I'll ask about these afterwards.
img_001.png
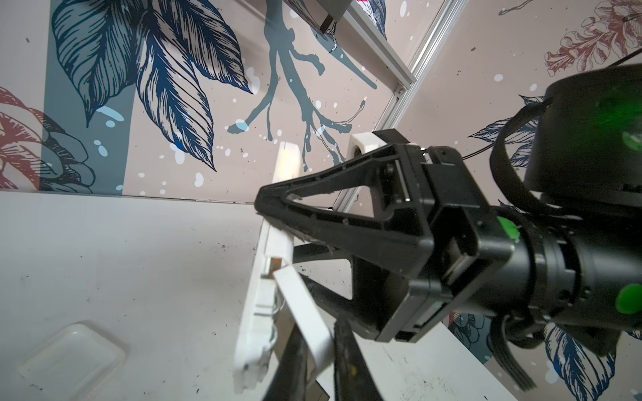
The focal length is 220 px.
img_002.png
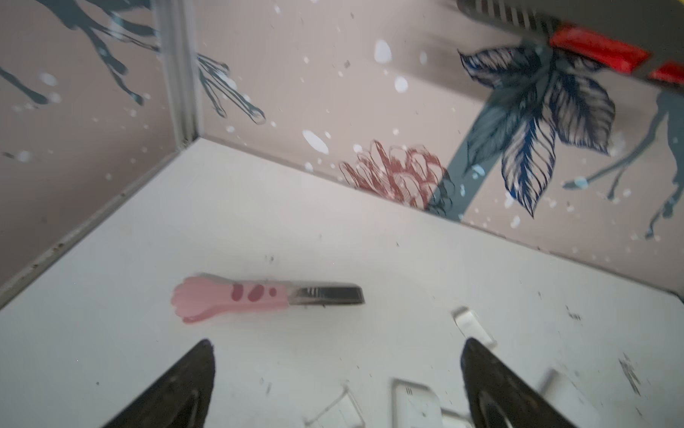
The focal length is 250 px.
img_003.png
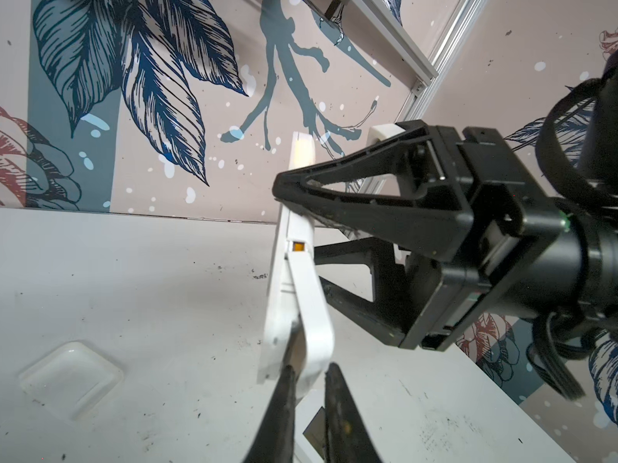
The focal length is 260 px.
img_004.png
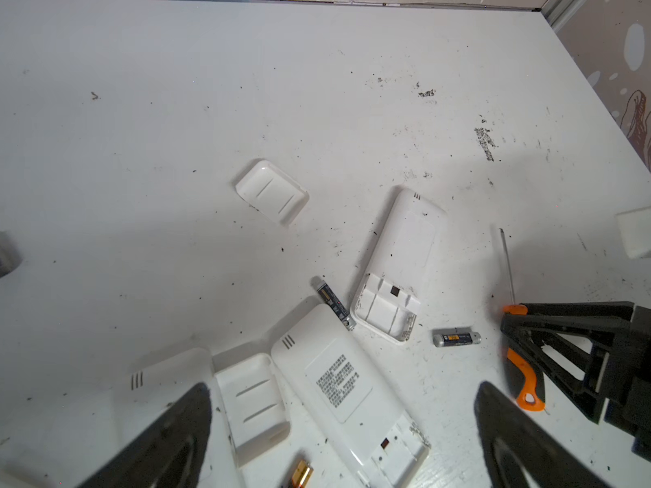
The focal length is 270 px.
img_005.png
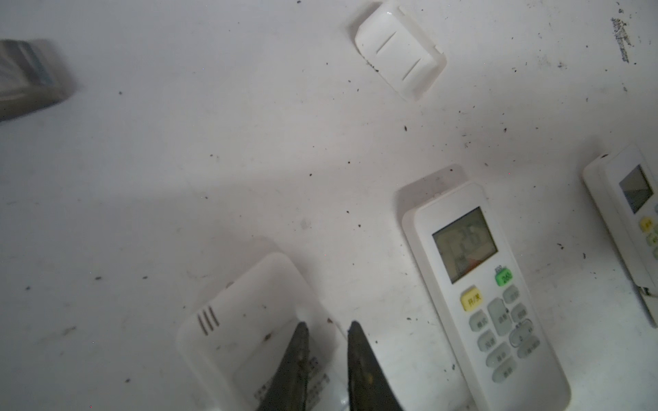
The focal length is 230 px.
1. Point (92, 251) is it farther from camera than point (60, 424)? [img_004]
yes
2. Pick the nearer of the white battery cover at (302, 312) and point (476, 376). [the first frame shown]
white battery cover at (302, 312)
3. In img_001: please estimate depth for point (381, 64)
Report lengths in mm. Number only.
573
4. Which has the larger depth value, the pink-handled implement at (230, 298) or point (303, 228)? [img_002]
point (303, 228)
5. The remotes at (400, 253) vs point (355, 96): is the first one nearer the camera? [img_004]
yes
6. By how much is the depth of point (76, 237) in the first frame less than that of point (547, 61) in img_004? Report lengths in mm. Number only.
152
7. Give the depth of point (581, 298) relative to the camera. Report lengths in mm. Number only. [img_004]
282
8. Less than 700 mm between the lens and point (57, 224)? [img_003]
yes
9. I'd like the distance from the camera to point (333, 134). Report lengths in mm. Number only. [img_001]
612
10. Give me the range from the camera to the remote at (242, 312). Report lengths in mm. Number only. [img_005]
91
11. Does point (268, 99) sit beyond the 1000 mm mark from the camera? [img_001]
no
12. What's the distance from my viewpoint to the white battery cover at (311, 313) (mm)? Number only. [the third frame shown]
87
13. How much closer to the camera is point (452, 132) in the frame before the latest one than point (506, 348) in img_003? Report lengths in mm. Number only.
196
